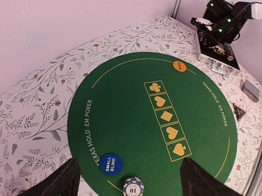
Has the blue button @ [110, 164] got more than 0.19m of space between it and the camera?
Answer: Yes.
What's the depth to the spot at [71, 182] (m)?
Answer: 0.079m or so.
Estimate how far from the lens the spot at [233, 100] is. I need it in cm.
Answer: That's 39.5cm.
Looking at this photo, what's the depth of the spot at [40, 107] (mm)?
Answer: About 321mm from the camera.
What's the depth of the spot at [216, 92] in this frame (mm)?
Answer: The spot at [216, 92] sits about 404mm away.
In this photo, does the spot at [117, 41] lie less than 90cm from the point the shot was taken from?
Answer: Yes.
